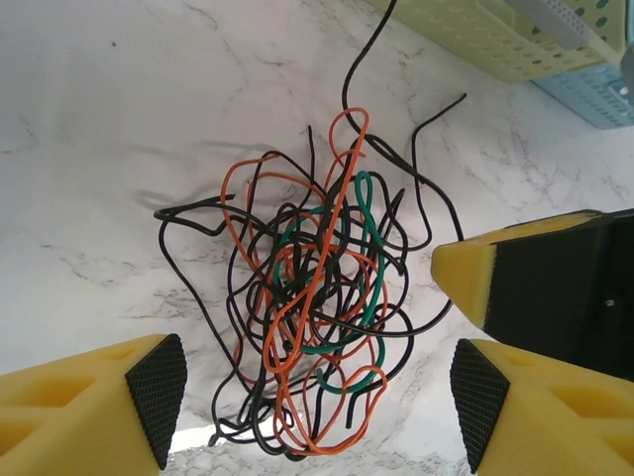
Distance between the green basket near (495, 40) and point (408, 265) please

Estimated: 16.9 centimetres.

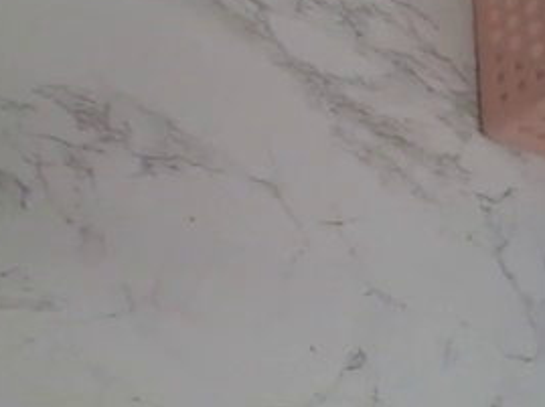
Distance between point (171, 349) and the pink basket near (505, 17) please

Estimated: 28.9 centimetres.

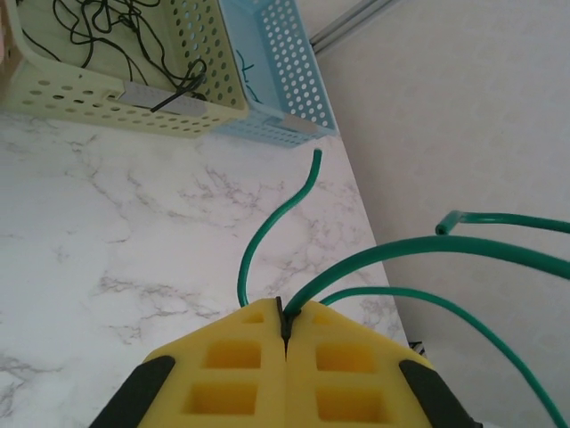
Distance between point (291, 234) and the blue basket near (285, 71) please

Estimated: 28.0 centimetres.

